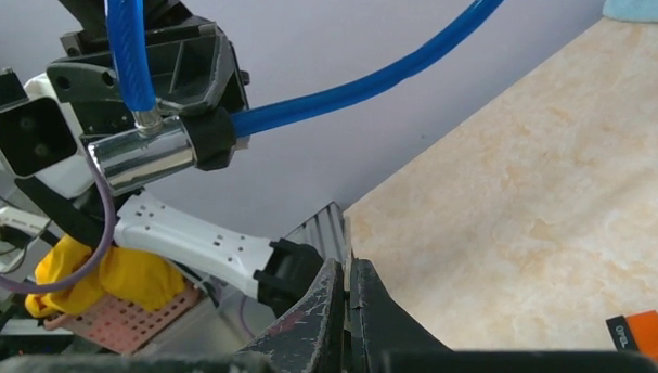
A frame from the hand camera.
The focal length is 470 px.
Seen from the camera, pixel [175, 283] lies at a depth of 933mm.
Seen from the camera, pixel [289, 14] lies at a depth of 750mm.
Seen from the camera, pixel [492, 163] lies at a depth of 681mm.
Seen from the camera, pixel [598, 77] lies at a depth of 656mm.
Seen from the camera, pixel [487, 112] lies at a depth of 789mm.
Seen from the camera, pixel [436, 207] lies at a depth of 695mm.
